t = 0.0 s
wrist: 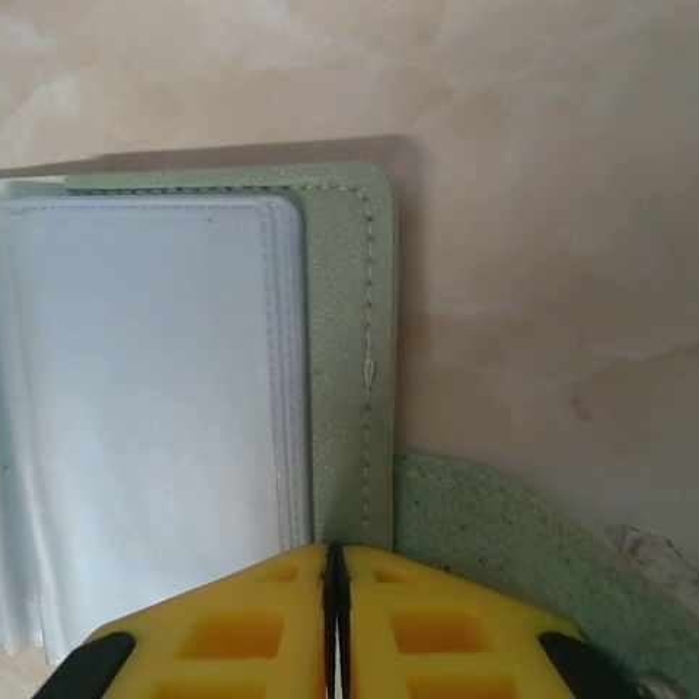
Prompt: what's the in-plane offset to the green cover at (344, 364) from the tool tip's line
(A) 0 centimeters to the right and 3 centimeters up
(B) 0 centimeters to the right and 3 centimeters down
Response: A

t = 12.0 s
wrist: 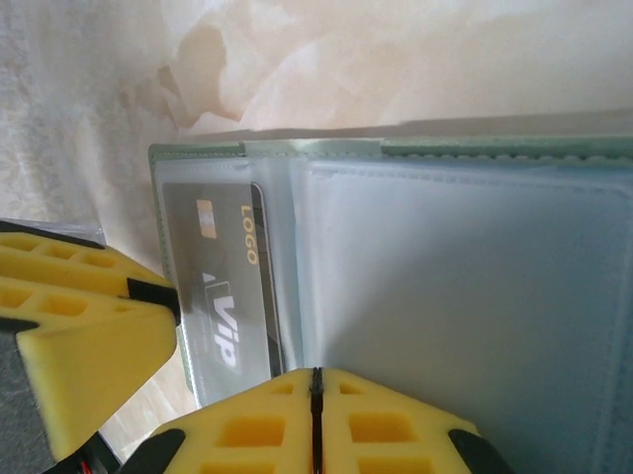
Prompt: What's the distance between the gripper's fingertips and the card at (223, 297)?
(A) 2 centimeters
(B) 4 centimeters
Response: B

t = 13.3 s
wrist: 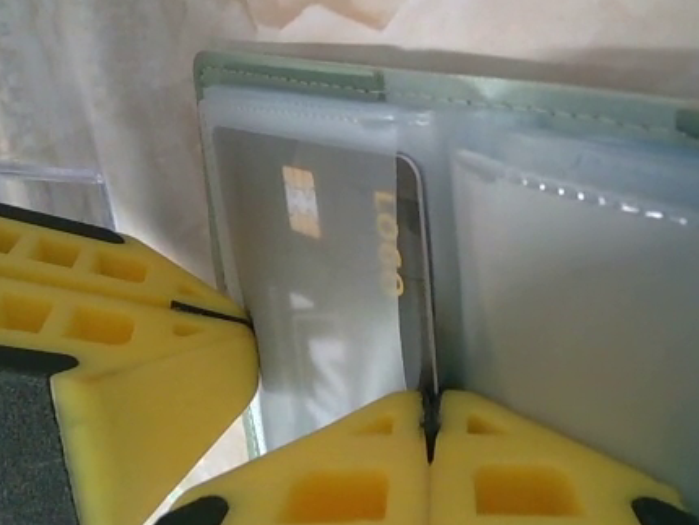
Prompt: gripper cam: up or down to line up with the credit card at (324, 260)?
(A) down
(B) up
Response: B

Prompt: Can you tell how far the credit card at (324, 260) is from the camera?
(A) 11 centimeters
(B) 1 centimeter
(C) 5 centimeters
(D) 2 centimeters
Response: A

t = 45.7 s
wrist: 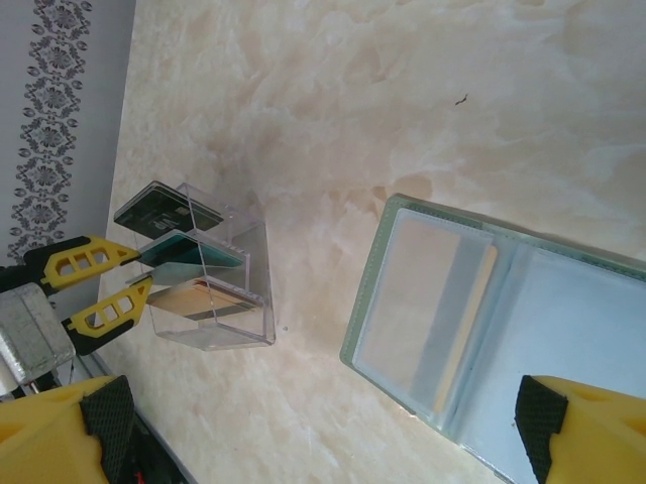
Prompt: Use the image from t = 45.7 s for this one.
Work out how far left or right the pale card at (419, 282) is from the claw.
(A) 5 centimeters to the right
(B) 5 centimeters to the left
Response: A

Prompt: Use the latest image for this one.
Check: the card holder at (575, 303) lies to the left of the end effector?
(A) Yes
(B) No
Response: B

